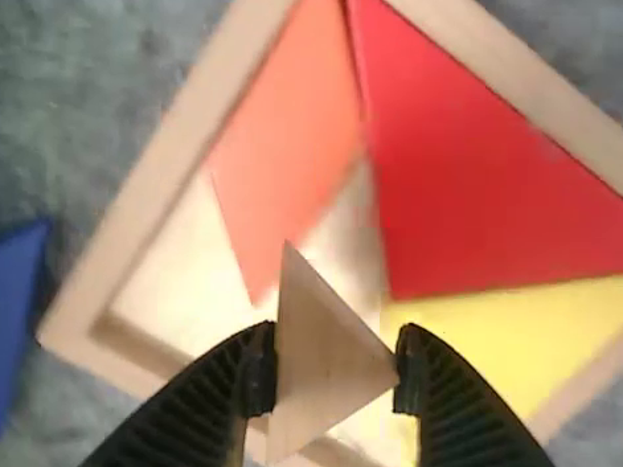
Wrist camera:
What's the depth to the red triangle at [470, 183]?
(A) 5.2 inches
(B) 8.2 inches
A
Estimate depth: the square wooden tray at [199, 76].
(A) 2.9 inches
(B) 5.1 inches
B
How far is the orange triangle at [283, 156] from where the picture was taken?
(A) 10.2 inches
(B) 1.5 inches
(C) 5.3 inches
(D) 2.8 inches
C
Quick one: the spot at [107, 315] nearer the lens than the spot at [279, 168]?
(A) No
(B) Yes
A
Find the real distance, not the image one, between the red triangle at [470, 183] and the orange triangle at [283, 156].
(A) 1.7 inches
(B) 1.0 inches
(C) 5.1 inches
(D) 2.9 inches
A
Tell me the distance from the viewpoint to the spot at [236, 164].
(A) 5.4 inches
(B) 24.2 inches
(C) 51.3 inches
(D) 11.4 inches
A
